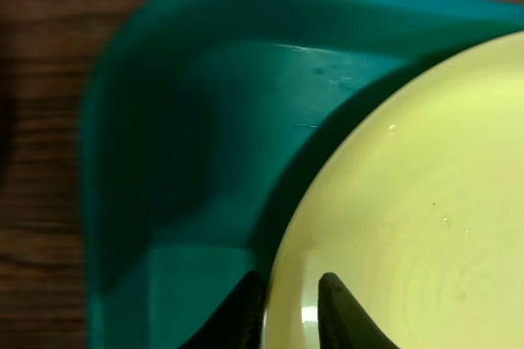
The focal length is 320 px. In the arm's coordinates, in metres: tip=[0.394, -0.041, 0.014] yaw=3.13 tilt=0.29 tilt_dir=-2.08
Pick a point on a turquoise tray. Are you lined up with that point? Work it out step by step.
Turquoise tray: at (237, 83)
Spot straight below the gripper: (283, 267)
Offset right in the picture ~ -0.015 m
Offset up in the picture ~ 0.061 m
Picture right, in the arm's axes = (cos(yaw), sin(yaw)) = (cos(3.13), sin(3.13)) = (-1.000, 0.012)
Picture up, in the arm's axes = (-sin(yaw), cos(yaw)) = (-0.012, -1.000)
Move = offset right * picture right + offset up * picture up = -0.015 * (-1.000, 0.012) + 0.061 * (-0.012, -1.000) = (0.014, -0.061) m
New position = tip + move = (0.394, -0.041) + (0.014, -0.061) = (0.408, -0.102) m
Distance to move = sqrt(0.014**2 + (-0.061)**2) = 0.063 m
Lined up (within 0.02 m)? 0.063 >= 0.02, so no
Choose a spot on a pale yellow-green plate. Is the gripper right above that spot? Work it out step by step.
Pale yellow-green plate: at (448, 213)
Spot straight below the gripper: (283, 267)
Offset right in the picture ~ 0.060 m
Offset up in the picture ~ 0.018 m
Picture right, in the arm's axes = (cos(yaw), sin(yaw)) = (cos(3.13), sin(3.13)) = (-1.000, 0.012)
Picture up, in the arm's axes = (-sin(yaw), cos(yaw)) = (-0.012, -1.000)
Move = offset right * picture right + offset up * picture up = 0.060 * (-1.000, 0.012) + 0.018 * (-0.012, -1.000) = (-0.060, -0.017) m
New position = tip + move = (0.394, -0.041) + (-0.060, -0.017) = (0.334, -0.058) m
Distance to move = sqrt((-0.060)**2 + (-0.017)**2) = 0.062 m
Lined up (within 0.02 m)? 0.062 >= 0.02, so no
